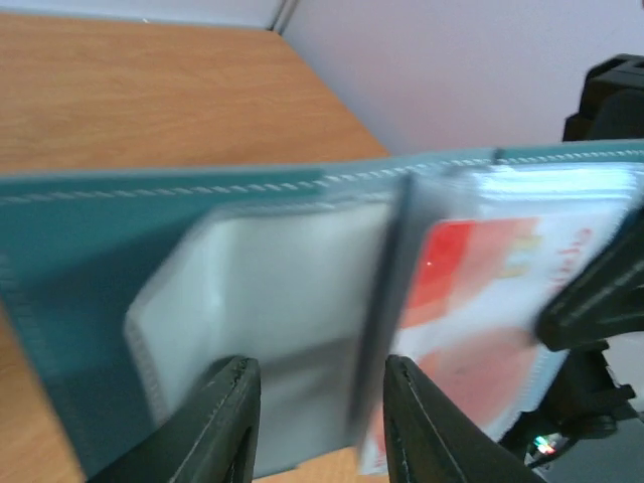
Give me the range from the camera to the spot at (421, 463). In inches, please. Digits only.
2.8
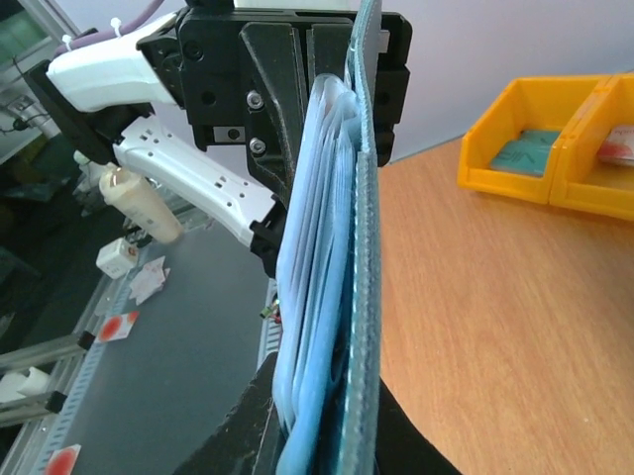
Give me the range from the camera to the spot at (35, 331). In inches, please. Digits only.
112.7
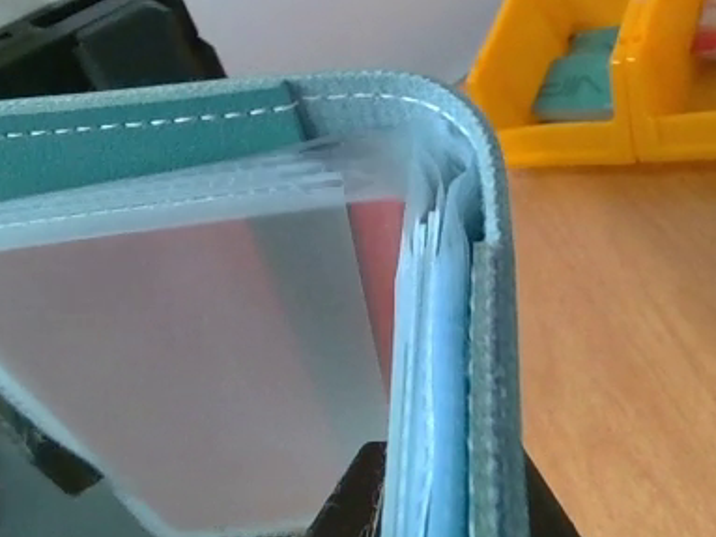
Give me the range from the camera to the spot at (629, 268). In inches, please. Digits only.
17.5
